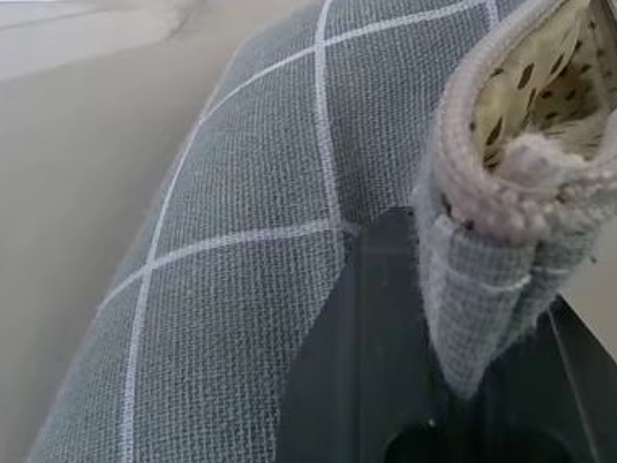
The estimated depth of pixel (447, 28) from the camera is 12 cm.
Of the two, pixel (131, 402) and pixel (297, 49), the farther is pixel (297, 49).
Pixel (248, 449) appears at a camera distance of 8 cm.
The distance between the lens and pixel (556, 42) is 9 cm.
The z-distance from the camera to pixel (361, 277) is 7 cm.
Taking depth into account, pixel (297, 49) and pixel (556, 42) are 6 cm apart.
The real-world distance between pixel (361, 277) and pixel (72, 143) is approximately 13 cm.
